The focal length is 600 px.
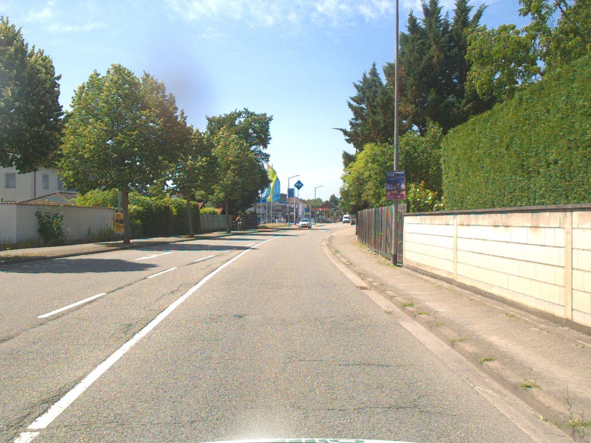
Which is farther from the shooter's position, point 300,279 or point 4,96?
point 4,96

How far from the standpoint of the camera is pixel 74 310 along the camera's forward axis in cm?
960

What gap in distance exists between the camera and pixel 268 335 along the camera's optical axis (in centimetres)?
782

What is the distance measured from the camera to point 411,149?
23.5m

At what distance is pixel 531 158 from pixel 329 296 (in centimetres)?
452

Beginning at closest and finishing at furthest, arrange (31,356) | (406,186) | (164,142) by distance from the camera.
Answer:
(31,356), (406,186), (164,142)

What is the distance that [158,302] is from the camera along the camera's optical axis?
1061 centimetres

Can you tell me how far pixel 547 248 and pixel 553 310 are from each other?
84 cm

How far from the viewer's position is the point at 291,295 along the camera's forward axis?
11.9m

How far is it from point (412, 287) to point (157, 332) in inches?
261

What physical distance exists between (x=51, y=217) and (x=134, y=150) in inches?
221

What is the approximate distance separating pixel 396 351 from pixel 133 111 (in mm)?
26052

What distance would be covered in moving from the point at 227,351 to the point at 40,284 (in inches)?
314

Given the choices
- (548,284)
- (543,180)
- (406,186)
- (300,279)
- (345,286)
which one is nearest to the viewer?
(548,284)

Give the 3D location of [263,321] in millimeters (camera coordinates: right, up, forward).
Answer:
(-481, -1420, 8847)

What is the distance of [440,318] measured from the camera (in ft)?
29.1

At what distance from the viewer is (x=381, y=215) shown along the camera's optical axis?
80.6 feet

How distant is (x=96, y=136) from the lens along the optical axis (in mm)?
27131

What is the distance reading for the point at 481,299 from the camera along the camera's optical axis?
1068cm

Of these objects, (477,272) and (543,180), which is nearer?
(543,180)

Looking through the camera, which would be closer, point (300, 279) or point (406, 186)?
point (300, 279)

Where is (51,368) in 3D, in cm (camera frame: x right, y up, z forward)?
(-245, -141, 598)

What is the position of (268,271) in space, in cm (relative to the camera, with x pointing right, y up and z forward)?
(-77, -138, 1714)
